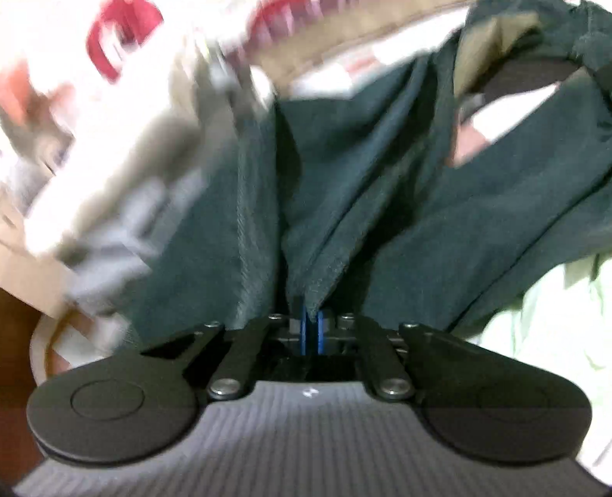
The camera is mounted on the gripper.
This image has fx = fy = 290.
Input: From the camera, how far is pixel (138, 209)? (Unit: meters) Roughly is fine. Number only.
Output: 0.23
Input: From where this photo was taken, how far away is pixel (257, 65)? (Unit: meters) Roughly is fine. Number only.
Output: 0.48
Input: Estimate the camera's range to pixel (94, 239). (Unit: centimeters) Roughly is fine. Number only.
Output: 25
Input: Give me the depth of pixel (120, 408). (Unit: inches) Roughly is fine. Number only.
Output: 2
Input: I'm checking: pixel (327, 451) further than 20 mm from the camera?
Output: Yes
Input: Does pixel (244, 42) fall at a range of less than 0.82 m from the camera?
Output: Yes
